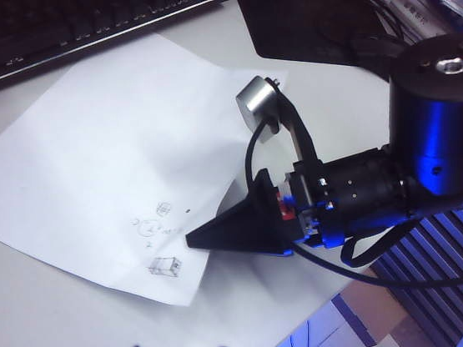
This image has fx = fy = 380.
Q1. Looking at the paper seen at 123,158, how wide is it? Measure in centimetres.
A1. 19.2 cm

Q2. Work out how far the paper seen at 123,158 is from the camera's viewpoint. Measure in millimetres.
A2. 344 mm

